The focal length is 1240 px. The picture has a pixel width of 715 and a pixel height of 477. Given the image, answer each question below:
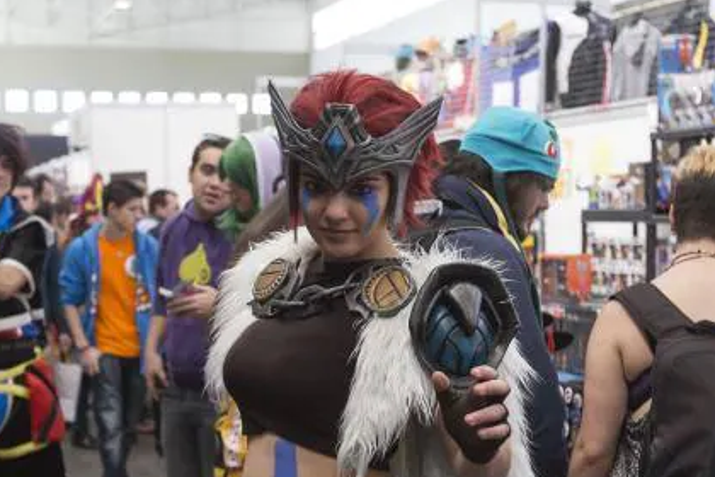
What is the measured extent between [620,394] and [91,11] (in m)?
27.5

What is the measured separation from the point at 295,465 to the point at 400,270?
1.10ft

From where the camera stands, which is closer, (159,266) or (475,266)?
(475,266)

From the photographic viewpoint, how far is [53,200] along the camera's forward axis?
362 inches

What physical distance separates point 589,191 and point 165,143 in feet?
18.9

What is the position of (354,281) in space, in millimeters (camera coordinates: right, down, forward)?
(-4, 66, 1873)

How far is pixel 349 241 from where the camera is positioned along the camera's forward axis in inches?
74.2

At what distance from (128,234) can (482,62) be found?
2.31m

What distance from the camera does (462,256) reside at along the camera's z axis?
2254 mm

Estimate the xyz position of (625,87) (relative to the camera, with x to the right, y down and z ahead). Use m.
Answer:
(1.31, -0.74, 6.21)

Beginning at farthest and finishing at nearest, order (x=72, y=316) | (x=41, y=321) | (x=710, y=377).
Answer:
(x=72, y=316) → (x=41, y=321) → (x=710, y=377)

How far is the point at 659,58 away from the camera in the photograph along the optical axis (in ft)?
17.3

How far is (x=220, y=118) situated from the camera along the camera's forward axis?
35.4 ft

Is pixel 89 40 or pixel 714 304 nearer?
pixel 714 304

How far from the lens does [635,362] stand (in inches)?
88.4

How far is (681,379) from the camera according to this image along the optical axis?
81.9 inches

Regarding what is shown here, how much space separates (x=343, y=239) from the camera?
188cm

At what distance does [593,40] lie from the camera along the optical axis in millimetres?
6415

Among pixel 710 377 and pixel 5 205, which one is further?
pixel 5 205

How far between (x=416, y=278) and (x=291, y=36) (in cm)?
2859

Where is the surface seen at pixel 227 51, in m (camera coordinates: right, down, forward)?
(-3.06, -4.36, 29.30)

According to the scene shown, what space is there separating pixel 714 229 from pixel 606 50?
13.7ft

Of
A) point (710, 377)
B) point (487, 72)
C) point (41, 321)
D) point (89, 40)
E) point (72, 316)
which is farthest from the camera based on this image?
point (89, 40)
